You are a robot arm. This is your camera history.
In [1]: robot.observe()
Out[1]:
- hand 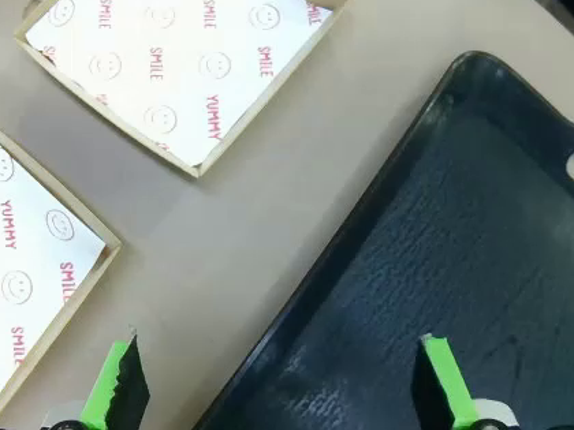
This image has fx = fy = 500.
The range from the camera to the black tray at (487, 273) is 26.8 centimeters.
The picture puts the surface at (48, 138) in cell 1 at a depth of 24.4 centimeters.
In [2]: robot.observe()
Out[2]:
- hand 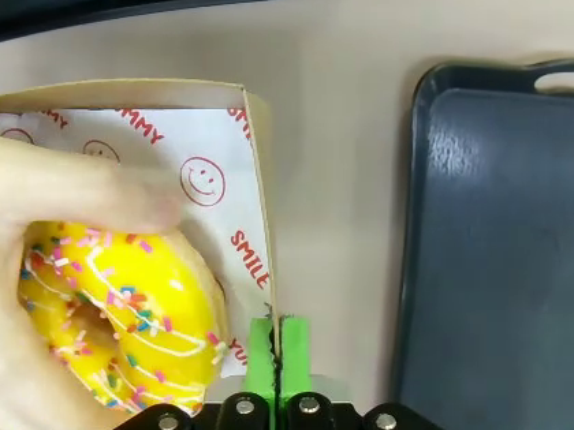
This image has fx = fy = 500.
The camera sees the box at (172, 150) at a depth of 14.7 centimeters.
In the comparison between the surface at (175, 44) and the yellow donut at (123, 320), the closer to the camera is the yellow donut at (123, 320).
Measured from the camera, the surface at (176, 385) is 16.0 centimeters away.
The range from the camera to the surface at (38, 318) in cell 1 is 22.6 centimeters.
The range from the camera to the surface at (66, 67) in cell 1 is 25.2 centimeters.
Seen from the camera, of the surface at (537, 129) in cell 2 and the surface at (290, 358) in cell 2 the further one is the surface at (537, 129) in cell 2.
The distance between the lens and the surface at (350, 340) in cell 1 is 24.9 centimeters.
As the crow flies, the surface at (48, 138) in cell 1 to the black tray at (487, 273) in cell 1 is 25.6 centimeters.
